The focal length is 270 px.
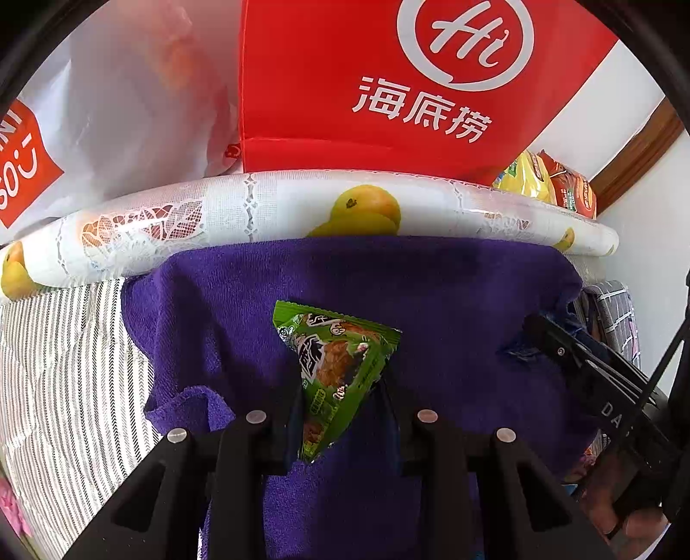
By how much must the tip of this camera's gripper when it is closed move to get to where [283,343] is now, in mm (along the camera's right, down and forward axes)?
(-31, -11, 12)

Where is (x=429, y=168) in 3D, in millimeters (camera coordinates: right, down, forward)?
(69, -102, 179)

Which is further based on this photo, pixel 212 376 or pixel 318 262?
pixel 318 262

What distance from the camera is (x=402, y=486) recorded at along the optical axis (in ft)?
0.426

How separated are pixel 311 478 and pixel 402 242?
0.147m

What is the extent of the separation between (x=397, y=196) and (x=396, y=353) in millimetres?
93

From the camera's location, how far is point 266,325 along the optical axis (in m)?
0.141

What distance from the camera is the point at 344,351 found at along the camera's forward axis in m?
0.101

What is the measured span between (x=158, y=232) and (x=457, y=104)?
187 millimetres

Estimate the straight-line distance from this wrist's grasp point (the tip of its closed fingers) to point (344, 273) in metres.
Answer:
0.054

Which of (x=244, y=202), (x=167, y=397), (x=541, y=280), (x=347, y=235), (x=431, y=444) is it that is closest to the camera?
(x=431, y=444)

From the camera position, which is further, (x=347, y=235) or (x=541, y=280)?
(x=541, y=280)

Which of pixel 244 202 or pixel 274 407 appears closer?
pixel 274 407

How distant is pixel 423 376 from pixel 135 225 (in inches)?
7.42

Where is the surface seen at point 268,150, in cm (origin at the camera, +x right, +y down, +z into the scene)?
(-4.7, -9.7, 14.9)

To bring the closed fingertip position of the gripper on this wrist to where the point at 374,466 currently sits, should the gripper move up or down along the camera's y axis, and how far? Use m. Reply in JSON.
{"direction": "down", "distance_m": 0.062}

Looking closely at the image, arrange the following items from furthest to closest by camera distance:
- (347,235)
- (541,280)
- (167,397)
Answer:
(541,280) → (347,235) → (167,397)

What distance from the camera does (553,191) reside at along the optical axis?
26.3cm

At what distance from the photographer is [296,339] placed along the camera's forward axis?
122mm

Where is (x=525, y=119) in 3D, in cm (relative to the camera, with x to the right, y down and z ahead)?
(13.6, -13.3, 12.4)

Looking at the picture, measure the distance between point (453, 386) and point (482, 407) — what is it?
3.1 cm

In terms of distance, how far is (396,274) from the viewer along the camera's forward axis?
0.163m

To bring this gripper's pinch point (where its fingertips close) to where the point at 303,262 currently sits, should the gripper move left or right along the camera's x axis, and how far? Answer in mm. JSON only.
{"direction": "left", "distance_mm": 20}

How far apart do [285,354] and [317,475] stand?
72 millimetres

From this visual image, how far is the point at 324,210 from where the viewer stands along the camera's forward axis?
12.8cm

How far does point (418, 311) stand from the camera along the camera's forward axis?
17.1cm

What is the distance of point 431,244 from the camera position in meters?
0.160
